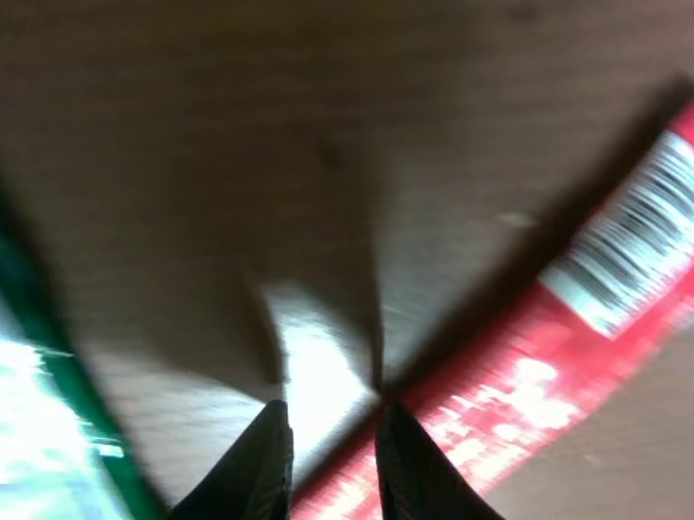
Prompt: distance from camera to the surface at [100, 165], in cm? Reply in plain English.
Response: The depth of the surface at [100, 165] is 7.5 centimetres.

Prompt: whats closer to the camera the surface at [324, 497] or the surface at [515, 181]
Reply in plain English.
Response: Measured from the camera, the closer of the surface at [324, 497] and the surface at [515, 181] is the surface at [515, 181].

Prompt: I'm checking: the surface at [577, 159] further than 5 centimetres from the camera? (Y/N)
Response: Y

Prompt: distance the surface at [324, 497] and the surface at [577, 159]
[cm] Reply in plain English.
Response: The distance separating the surface at [324, 497] and the surface at [577, 159] is roughly 9.3 centimetres.

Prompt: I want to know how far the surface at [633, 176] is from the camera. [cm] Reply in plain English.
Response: In this image, the depth of the surface at [633, 176] is roughly 8.9 centimetres.

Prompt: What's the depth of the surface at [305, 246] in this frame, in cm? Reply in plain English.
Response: In this image, the depth of the surface at [305, 246] is roughly 8.6 centimetres.

